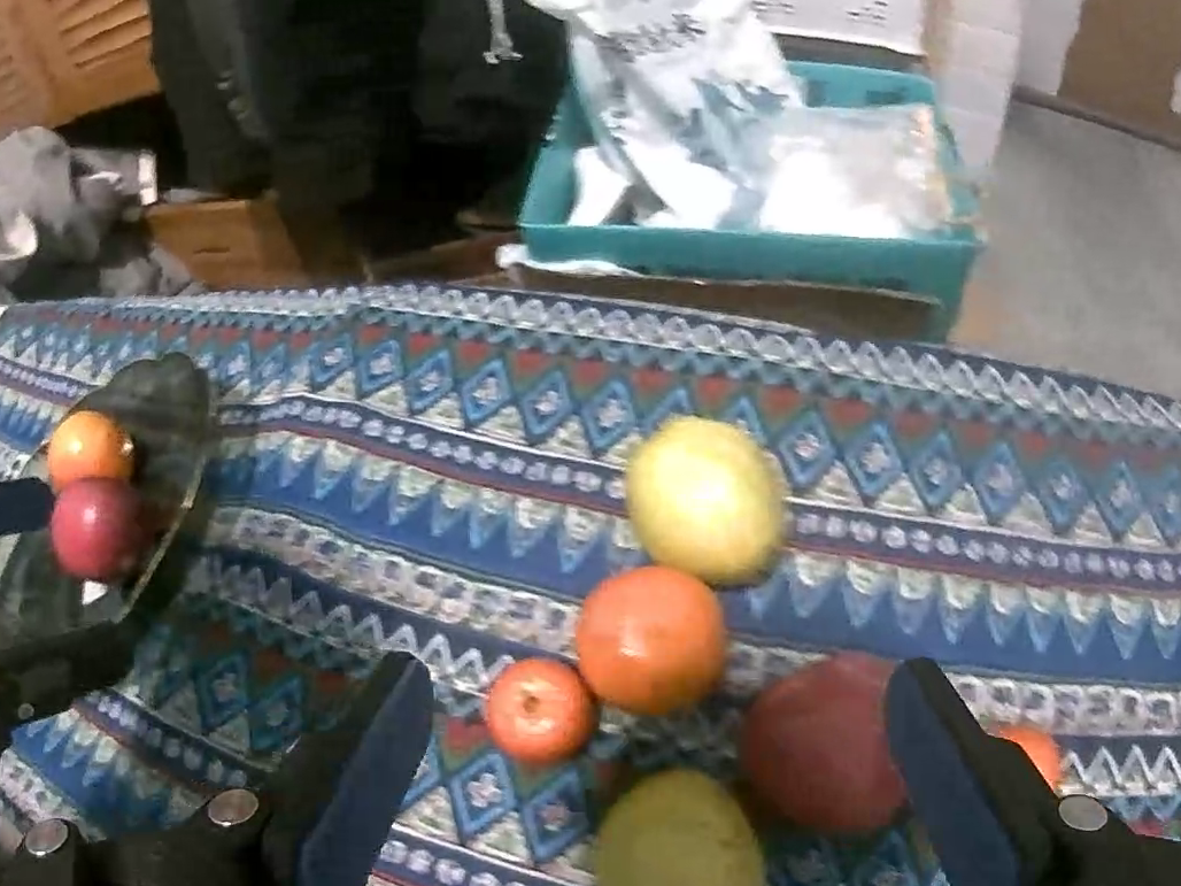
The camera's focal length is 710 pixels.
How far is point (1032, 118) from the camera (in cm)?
122.8
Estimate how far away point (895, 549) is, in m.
0.34
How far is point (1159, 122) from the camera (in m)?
1.16
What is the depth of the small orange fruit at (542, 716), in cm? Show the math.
Actual size ≈ 4.5 cm
Endpoints: (509, 666), (570, 758)
Size in the image = sqrt((570 - 509)^2 + (758 - 666)^2) = 110 px
Depth = focal length * actual size / size in the image = 710 * 4.5 / 110 = 29.0 cm
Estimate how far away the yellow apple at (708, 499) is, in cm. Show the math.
Actual size ≈ 7.7 cm
Endpoints: (625, 466), (787, 531)
Size in the image = sqrt((787 - 625)^2 + (531 - 466)^2) = 175 px
Depth = focal length * actual size / size in the image = 710 * 7.7 / 175 = 31.2 cm
